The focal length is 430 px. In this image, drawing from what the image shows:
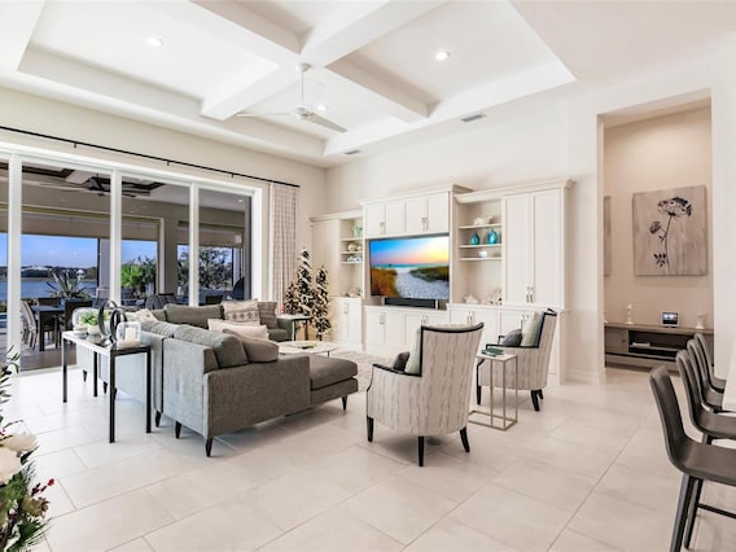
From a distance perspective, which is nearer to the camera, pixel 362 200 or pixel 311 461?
pixel 311 461

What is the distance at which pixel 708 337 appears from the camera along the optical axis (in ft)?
17.7

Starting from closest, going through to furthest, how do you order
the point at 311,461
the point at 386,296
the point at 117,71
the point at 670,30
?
the point at 311,461 → the point at 670,30 → the point at 117,71 → the point at 386,296

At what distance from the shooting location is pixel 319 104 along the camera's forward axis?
19.2 ft

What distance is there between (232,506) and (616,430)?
3015mm

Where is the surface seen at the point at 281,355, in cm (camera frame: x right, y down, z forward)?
(-77, 71, 381)

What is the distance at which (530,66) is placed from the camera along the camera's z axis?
482cm

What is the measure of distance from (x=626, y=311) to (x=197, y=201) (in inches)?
265

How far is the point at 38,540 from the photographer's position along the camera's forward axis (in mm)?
856

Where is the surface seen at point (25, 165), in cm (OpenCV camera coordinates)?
(-428, -138, 534)

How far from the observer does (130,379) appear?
388cm

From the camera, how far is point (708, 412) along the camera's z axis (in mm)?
2424

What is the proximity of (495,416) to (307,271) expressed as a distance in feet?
15.2

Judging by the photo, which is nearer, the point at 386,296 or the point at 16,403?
the point at 16,403

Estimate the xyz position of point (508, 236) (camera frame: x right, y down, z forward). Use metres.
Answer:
(1.83, -0.51, 5.57)

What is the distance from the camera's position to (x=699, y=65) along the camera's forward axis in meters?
4.38

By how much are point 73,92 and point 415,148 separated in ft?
15.3

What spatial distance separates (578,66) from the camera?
441cm

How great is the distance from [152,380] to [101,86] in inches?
139

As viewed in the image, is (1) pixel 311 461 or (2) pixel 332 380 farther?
(2) pixel 332 380

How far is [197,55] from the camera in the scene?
4511 mm

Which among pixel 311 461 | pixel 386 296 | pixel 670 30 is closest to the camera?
pixel 311 461

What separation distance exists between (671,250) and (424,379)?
15.5 ft
